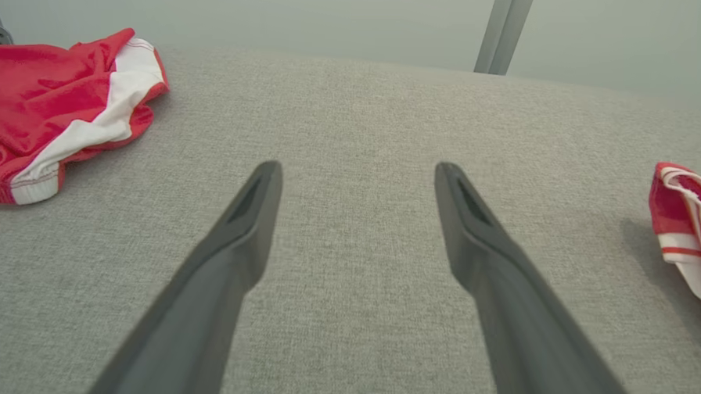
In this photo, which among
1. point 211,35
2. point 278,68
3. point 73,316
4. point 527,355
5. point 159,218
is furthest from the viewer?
point 211,35

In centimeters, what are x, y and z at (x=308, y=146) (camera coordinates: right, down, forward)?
(-3.0, -3.7, 27.9)

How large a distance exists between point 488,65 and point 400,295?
659 mm

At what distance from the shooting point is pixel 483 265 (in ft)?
0.272

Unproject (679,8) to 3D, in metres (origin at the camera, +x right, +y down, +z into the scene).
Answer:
(0.589, -0.335, 0.631)

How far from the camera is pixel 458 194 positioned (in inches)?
3.79

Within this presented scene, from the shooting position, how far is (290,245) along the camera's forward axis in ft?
0.707

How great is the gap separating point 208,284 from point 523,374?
57 mm

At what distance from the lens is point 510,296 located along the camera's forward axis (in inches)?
2.92

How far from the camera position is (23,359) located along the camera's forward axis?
6.43 inches

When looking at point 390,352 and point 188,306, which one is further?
point 390,352

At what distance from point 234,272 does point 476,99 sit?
334mm

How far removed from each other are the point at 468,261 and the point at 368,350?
4.36 inches

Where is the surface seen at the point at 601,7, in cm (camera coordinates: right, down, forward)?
(44.9, -33.7, 64.1)

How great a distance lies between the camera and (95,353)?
0.169 metres

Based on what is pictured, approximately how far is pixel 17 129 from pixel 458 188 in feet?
0.883

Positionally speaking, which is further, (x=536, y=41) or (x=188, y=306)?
(x=536, y=41)

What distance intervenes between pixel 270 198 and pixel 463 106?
0.950 feet

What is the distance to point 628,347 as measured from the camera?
19.4cm

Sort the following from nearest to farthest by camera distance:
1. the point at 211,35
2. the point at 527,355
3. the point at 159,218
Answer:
the point at 527,355 → the point at 159,218 → the point at 211,35

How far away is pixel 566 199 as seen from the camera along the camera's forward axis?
0.868 feet

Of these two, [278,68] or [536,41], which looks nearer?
[278,68]

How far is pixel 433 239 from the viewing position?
0.229 metres
